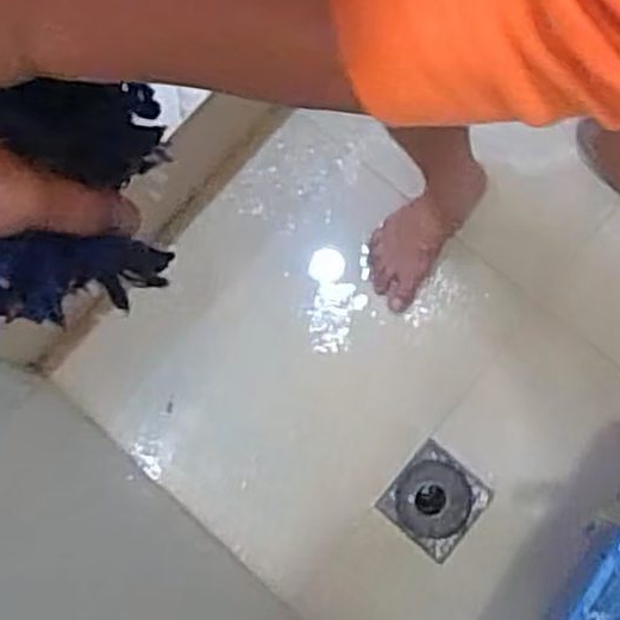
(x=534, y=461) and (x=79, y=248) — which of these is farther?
(x=534, y=461)

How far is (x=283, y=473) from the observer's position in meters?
1.222

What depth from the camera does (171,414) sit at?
4.185 feet

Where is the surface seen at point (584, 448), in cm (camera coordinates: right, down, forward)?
(37.1, 18.5, 118.0)

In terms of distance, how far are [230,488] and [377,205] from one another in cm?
43.0

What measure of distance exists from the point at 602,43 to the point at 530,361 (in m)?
1.029

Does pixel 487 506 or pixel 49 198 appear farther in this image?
pixel 487 506

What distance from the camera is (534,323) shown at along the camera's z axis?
122.5 centimetres

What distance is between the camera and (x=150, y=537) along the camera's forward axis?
118.7cm

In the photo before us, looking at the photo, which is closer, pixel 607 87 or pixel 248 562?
pixel 607 87

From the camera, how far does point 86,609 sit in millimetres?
1119

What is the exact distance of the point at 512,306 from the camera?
4.043 feet

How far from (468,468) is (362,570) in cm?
18.5

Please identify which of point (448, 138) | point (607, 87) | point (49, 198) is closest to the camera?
point (607, 87)

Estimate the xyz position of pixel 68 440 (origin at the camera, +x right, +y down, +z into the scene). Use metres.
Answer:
(-0.280, 0.150, 1.152)

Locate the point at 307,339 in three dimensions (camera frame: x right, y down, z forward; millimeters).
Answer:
(2, 38, 1273)

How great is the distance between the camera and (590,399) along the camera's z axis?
1194 millimetres

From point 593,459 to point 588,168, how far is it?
1.329 ft

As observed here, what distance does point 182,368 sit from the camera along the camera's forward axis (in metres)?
1.296

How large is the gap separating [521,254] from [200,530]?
0.559m

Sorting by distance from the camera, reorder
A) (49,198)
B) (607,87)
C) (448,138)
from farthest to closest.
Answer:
(448,138) > (49,198) > (607,87)

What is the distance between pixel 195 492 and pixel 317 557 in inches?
7.10

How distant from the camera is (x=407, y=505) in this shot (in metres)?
1.208
